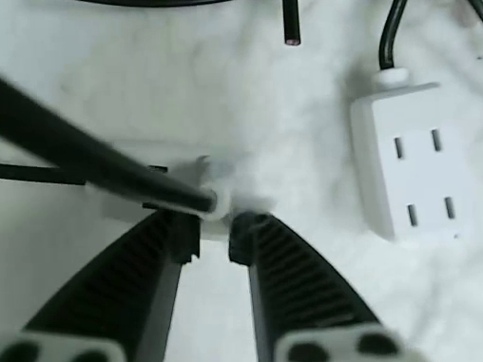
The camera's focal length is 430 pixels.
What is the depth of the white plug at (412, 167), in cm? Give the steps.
True span ~ 6.0 cm
Edges: (395, 68), (424, 237)
Apparent span = sqrt((424 - 395)**2 + (237 - 68)**2) = 171 px
Distance from the camera = focal length * true span / apparent span = 430 * 6.0 / 171 = 15.1 cm
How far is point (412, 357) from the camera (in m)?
0.073
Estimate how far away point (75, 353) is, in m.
0.073
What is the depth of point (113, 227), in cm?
16.2
